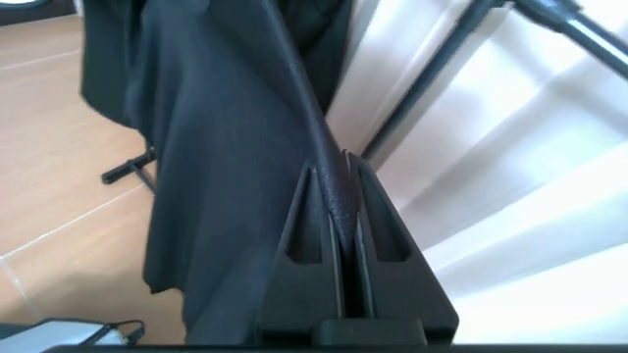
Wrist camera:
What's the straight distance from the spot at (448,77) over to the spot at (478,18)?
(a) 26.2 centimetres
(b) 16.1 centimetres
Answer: (a) 26.2 centimetres
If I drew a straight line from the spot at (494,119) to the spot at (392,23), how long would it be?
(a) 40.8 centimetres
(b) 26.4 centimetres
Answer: (b) 26.4 centimetres
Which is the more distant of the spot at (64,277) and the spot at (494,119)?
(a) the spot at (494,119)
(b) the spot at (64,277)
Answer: (b) the spot at (64,277)
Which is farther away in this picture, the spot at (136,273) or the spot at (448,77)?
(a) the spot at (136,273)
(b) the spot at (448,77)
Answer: (a) the spot at (136,273)
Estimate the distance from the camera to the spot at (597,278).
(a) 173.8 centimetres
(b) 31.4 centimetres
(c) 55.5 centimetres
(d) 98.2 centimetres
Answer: (c) 55.5 centimetres
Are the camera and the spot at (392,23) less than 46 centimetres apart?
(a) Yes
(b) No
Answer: (b) No
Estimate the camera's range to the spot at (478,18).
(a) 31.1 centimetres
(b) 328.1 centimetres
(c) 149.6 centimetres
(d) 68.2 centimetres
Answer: (a) 31.1 centimetres
